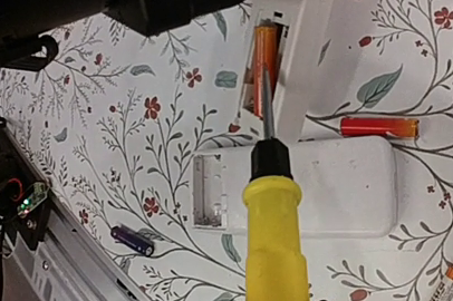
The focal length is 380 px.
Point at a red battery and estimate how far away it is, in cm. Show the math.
Location: (378, 126)
Endpoints: (340, 127), (417, 129)
Size in the image = √((417 − 340)² + (129 − 127)²) = 77 px
Actual size ≈ 4.2 cm
Distance = focal length × actual size / size in the image = 380 × 4.2 / 77 = 20.7 cm
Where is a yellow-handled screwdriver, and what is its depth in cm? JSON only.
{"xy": [278, 248], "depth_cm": 9.6}
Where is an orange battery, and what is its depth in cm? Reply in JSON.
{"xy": [266, 58], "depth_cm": 17.0}
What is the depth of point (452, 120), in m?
0.19
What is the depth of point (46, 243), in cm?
34.1
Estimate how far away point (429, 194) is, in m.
0.19
